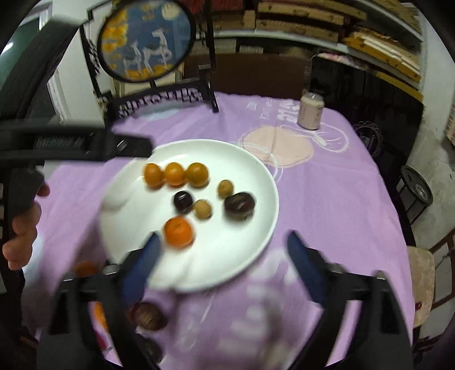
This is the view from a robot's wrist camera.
Input: how far is the white plate located at (225,247) from the dark purple fruit located at (184,202) in real life
A. 14.0 inches B. 1.5 inches C. 3.1 inches D. 6.6 inches
Output: C
Input: Ignore everything else; how wide is the dark purple fruit located at (184,202)?
A. 0.2 inches B. 1.1 inches C. 0.4 inches D. 0.6 inches
Output: B
Input: How far does the white plate located at (225,247) lie from the point of view of this shot?
A. 5.6 inches B. 8.0 inches C. 2.8 inches D. 4.0 inches
Output: B
